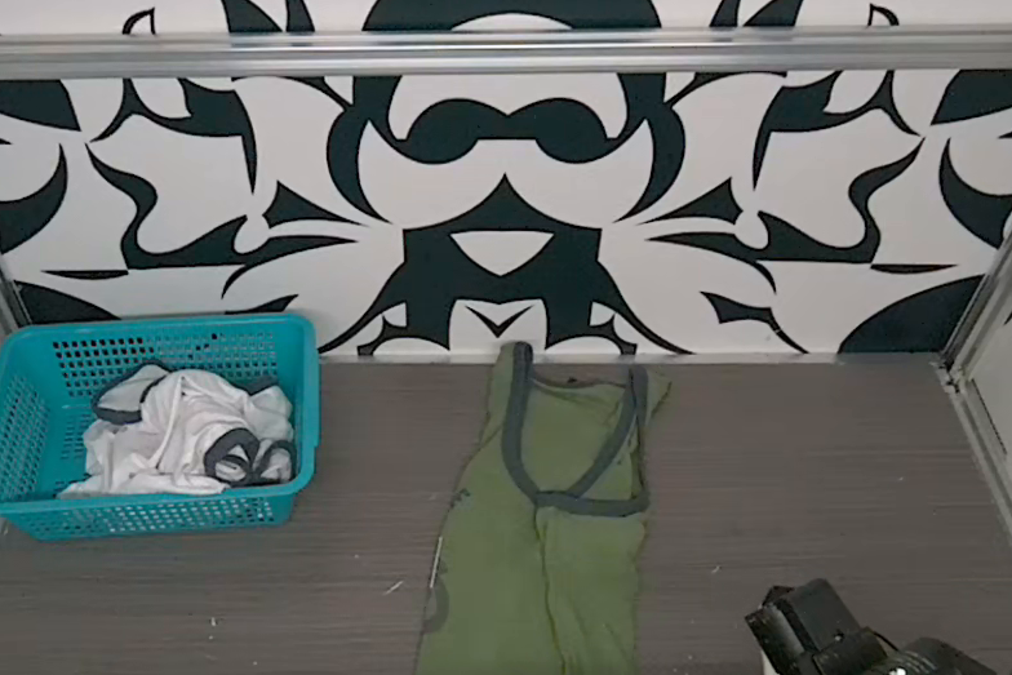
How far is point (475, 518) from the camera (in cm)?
107.2
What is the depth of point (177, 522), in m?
1.046
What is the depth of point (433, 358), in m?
1.277
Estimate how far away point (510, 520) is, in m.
1.070
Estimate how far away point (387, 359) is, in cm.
126.9
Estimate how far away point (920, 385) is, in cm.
123.2
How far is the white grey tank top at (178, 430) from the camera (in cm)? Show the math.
Real span ≈ 13.9 cm
Edge pixels: (178, 363), (178, 497)
Span in the image = 497 − 363 = 134 px
Focal length ≈ 980 px
Depth = focal length × real span / span in the image = 980 × 13.9 / 134 = 101.7 cm
